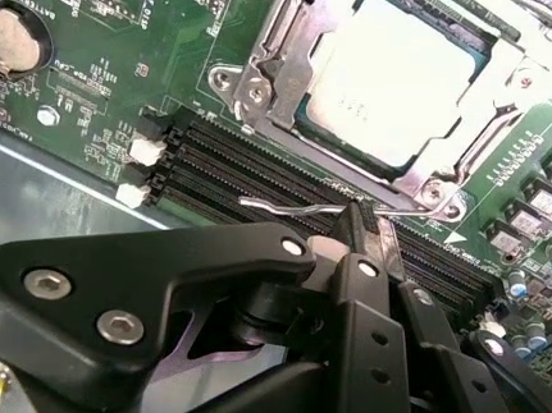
How far should the jaws open to grab the cpu? I'd put it at 46 millimetres.
For this image, determine the depth of the cpu. Its depth is about 155 millimetres.
Find the depth of the coin battery. The camera is 164 millimetres from the coin battery.
